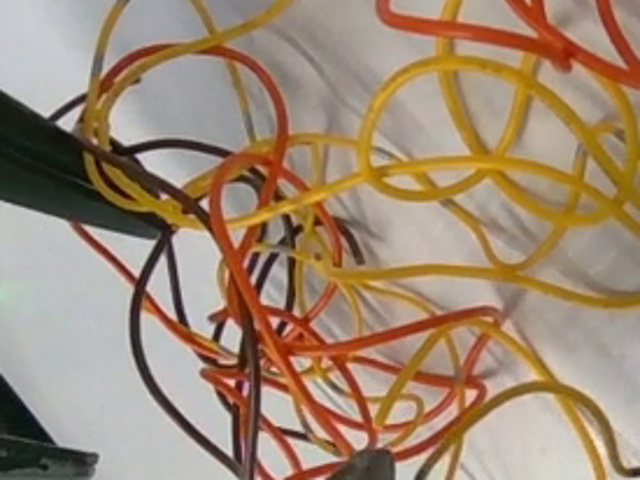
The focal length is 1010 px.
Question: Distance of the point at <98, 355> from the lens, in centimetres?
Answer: 34.3 cm.

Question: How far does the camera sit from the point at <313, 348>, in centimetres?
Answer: 21.3 cm.

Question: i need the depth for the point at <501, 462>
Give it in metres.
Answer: 0.201 m.

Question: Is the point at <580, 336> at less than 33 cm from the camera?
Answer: Yep.

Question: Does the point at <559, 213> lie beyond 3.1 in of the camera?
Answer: Yep.

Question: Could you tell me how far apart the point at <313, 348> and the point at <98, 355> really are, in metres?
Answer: 0.147 m.

